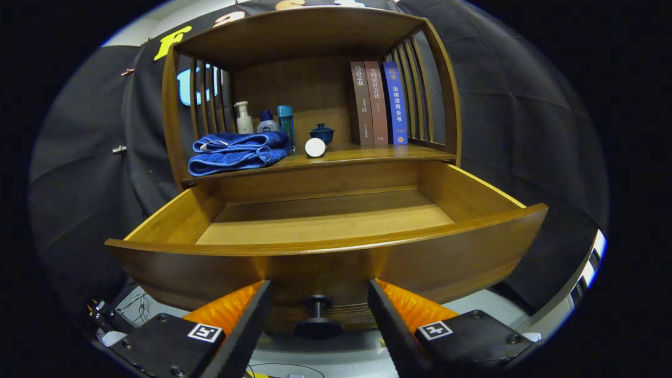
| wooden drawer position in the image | (328, 264) |
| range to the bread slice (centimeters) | not in the image |
